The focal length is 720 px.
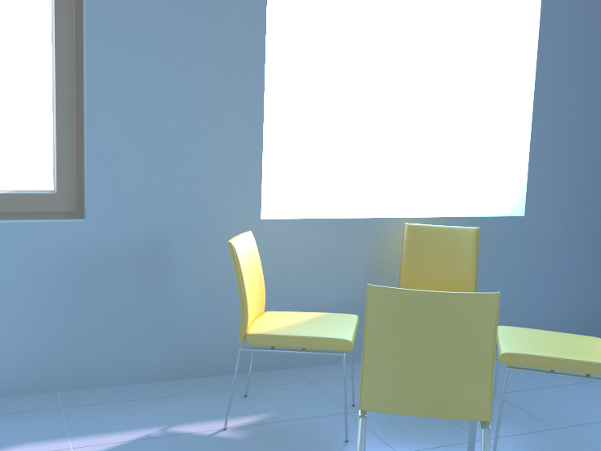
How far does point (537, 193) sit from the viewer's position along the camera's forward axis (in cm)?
380

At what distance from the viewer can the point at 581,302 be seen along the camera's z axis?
4.02 meters

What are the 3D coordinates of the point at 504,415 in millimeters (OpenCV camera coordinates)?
(823, 765, 2883)

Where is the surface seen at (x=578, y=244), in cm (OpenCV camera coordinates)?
(153, 11, 396)

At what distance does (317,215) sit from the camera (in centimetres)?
344

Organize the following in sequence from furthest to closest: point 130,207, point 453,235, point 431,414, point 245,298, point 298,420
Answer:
1. point 453,235
2. point 130,207
3. point 298,420
4. point 245,298
5. point 431,414

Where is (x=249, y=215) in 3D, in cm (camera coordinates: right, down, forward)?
(-23, -5, 318)

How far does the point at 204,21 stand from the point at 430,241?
1410 mm

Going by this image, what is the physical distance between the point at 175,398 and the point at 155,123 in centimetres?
114

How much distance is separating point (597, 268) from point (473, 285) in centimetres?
117

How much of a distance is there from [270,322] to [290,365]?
2.21 ft

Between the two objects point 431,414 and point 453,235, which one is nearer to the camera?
point 431,414

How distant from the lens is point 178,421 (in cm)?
269

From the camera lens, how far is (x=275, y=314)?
113 inches

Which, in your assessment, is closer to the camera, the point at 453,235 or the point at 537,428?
the point at 537,428

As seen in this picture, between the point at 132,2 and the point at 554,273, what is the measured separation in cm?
258

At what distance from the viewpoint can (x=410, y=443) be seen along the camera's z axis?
101 inches

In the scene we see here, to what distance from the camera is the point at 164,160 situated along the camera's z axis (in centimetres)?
301

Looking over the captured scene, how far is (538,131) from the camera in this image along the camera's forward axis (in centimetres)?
375

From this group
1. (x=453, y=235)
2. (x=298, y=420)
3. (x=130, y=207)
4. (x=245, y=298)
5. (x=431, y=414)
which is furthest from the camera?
(x=453, y=235)

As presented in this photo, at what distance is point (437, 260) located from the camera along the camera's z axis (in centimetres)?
332

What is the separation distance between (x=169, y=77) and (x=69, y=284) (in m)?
0.94

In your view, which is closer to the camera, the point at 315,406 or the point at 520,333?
the point at 520,333
